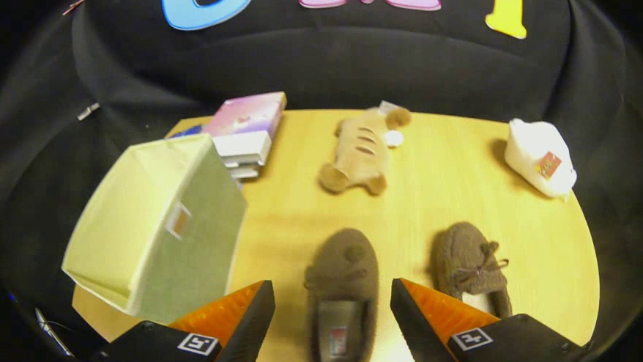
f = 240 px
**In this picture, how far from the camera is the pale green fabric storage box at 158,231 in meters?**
Roughly 0.200 metres.

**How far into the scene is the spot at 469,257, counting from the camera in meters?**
Roughly 0.253 metres from the viewpoint.

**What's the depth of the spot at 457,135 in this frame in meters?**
0.510 metres.

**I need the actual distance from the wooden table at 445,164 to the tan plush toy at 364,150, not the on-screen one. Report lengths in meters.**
Straight line: 0.185 metres.

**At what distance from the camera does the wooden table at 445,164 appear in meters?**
The camera is 0.445 metres from the wooden table at 445,164.

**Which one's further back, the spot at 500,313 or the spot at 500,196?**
I'd go with the spot at 500,196.

